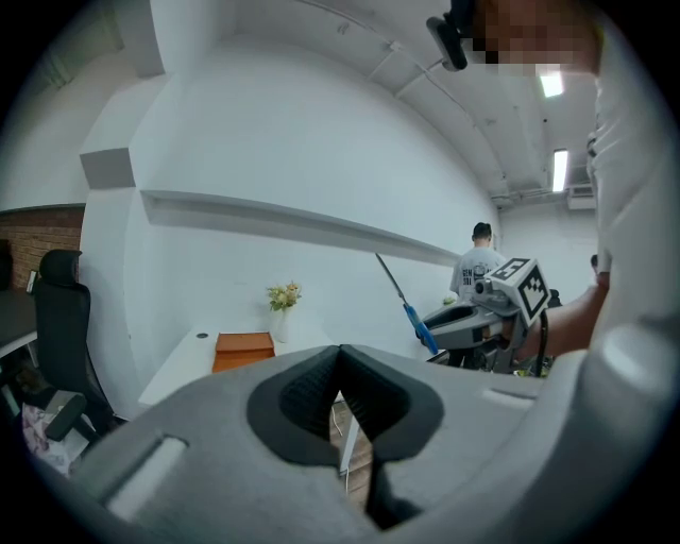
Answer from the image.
The spot at (345,152) has a depth from the camera of 94.6 centimetres.
The range from the camera to the spot at (329,289) is 112.4 centimetres.
In camera coordinates, the spot at (303,271) has a depth of 102.7 centimetres.
